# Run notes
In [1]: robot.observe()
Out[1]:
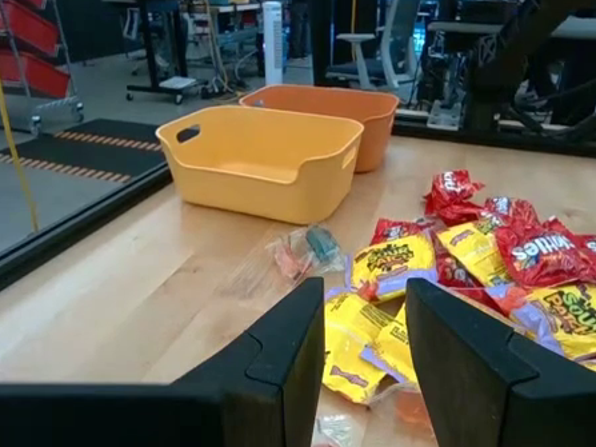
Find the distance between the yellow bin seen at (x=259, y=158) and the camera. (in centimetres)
about 57 cm
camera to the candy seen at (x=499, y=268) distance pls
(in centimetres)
about 31 cm
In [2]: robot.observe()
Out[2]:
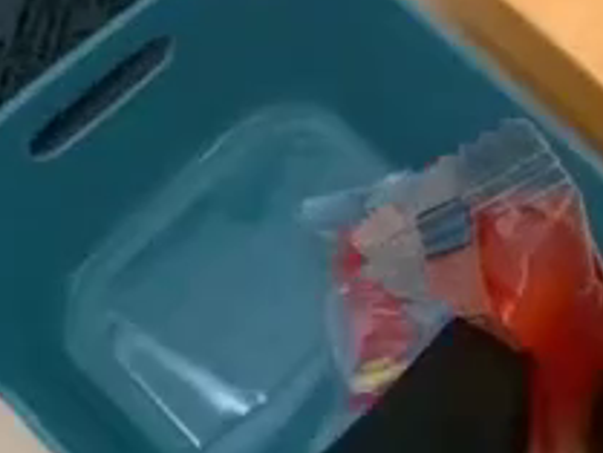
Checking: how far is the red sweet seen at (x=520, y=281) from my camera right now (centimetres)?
about 9 cm
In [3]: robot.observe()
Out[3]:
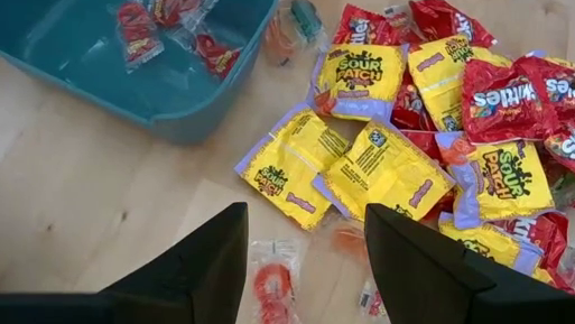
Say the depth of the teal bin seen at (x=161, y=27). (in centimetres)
about 31 cm
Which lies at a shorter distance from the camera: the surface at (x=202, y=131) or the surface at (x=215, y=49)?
the surface at (x=202, y=131)
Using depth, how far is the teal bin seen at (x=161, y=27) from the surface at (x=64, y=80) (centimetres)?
about 9 cm
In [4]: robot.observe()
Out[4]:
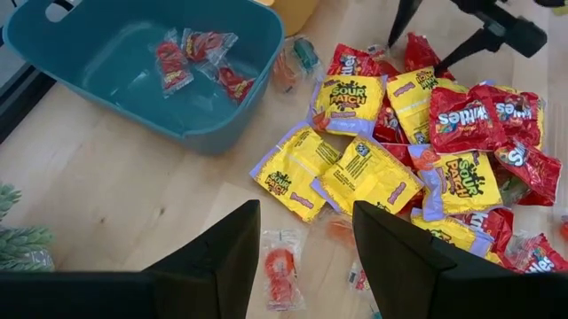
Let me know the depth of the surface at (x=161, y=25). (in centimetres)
about 32 cm
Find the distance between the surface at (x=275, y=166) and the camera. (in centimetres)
about 28 cm
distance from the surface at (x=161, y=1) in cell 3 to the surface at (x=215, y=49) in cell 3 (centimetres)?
about 6 cm
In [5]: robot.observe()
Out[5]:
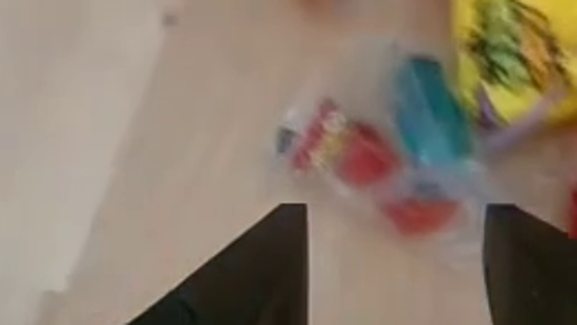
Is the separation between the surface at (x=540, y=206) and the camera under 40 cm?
yes
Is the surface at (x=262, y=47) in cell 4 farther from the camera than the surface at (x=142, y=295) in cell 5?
yes
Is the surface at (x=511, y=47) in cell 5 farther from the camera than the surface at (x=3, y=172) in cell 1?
no
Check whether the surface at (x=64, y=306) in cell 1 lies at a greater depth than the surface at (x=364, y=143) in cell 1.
no
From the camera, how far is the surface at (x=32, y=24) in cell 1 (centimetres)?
about 315 cm
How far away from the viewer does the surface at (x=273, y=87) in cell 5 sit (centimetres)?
about 23 cm
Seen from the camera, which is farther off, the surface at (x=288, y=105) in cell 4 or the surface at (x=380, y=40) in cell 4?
the surface at (x=380, y=40) in cell 4
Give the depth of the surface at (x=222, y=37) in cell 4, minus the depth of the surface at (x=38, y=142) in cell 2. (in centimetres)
4 cm
